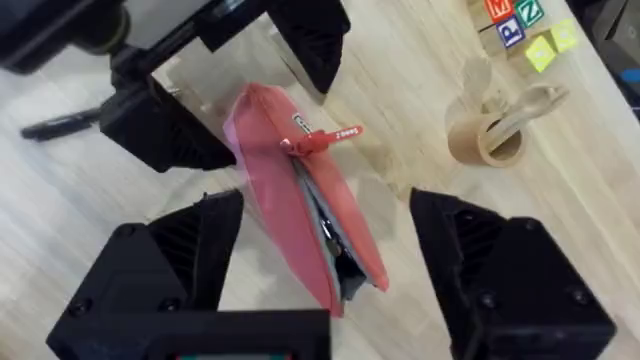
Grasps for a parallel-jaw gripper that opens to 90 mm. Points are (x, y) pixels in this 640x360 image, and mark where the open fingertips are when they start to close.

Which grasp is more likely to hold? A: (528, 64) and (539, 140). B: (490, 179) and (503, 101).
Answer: A

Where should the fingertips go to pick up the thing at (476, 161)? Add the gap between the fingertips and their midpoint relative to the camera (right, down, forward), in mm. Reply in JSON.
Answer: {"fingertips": [[474, 111], [519, 169]], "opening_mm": 82, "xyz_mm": [182, -36, 386]}

